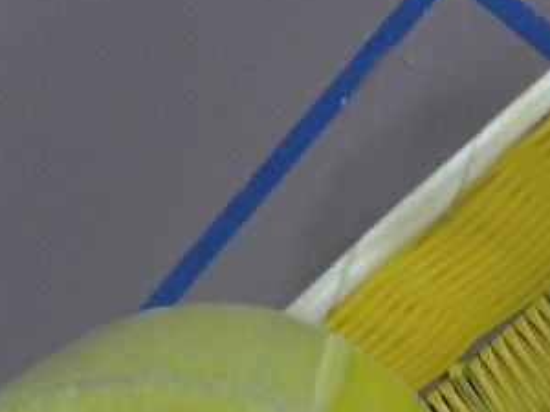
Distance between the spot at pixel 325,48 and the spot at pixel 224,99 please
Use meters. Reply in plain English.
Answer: That's roughly 0.050 m.
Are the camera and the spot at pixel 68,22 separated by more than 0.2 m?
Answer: yes
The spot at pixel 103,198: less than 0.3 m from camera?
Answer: no
